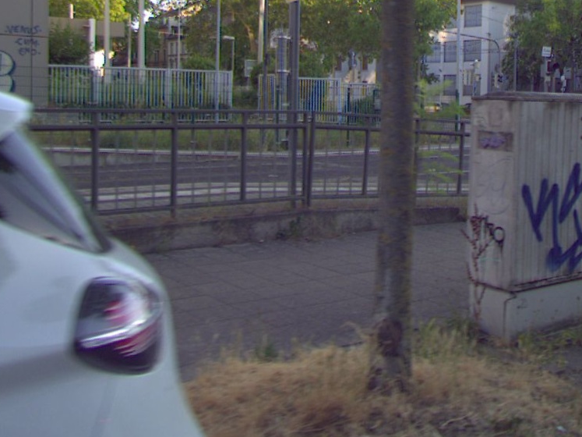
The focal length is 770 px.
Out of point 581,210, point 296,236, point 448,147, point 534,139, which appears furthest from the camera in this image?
point 296,236

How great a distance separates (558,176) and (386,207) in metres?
3.83

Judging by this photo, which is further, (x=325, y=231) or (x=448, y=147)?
(x=325, y=231)

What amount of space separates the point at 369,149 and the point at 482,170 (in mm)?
3672

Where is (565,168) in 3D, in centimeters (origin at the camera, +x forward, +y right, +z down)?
(448, 164, -28)

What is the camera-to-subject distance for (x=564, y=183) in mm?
4496

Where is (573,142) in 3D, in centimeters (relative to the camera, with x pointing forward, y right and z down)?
(448, 170, -43)

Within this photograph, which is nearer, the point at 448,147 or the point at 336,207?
the point at 448,147

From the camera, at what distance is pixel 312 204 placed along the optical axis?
7.74 m

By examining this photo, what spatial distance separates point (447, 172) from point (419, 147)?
23 centimetres

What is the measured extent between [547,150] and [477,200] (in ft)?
1.63

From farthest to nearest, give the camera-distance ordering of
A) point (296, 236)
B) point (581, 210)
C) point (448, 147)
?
point (296, 236) → point (581, 210) → point (448, 147)

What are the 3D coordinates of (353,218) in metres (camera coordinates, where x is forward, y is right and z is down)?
(7.99, 0.66, 0.00)

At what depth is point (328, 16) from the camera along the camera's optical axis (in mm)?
60497

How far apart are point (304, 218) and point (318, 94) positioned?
27279 millimetres

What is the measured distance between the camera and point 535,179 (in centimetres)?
437

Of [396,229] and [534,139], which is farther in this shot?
[396,229]

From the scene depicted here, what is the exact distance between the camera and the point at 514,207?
4.31 meters

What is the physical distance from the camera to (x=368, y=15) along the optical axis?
80.7 feet

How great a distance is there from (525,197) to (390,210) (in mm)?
3937

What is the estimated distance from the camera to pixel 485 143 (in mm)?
4508

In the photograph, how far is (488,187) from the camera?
14.6 feet

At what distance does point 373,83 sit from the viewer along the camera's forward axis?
3448cm
